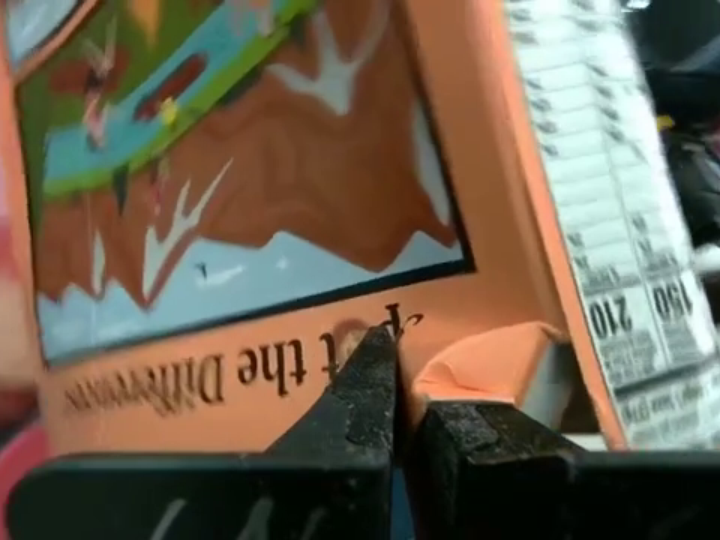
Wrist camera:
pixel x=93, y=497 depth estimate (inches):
1.3
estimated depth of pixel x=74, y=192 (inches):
6.7
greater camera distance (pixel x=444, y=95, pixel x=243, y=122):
pixel x=243, y=122
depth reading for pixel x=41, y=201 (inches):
7.2
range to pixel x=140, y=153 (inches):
6.0
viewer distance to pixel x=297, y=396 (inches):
4.7
